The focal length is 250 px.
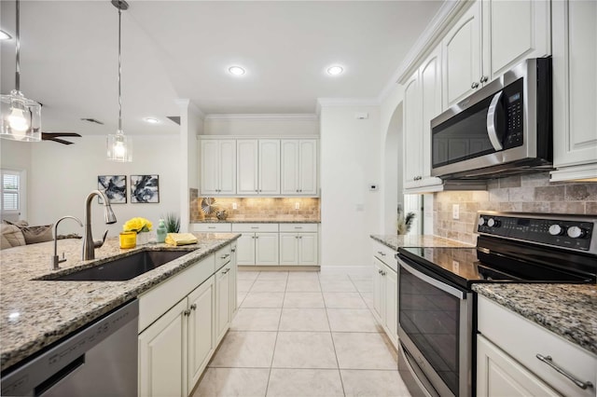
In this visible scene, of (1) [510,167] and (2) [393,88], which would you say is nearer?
(1) [510,167]

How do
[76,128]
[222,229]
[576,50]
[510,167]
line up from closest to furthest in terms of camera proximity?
[576,50]
[510,167]
[222,229]
[76,128]

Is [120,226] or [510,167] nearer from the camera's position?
[510,167]

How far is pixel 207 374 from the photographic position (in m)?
1.75

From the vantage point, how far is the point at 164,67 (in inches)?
122

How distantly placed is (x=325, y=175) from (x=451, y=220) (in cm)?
217

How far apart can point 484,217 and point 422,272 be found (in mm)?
672

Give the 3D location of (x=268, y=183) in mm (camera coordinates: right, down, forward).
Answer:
(-558, -283, 4531)

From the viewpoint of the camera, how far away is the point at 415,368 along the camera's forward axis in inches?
58.1

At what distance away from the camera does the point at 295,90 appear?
372 cm

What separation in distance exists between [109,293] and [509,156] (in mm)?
1746

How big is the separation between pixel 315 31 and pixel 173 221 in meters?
4.92

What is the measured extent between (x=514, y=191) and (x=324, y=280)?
2.77 meters

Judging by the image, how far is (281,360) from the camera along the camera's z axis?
1.89m

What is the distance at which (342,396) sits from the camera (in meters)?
1.56

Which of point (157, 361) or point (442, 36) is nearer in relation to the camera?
point (157, 361)

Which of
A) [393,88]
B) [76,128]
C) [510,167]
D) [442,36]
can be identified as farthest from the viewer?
[76,128]

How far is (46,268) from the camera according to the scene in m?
1.19

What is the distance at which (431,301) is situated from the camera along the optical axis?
133 cm

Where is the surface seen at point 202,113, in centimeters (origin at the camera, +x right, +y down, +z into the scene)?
(-179, -160, 462)

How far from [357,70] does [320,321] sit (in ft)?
9.90

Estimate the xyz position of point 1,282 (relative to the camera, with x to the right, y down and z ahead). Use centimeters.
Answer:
(-120, 34, 100)

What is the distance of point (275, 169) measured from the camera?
451 centimetres
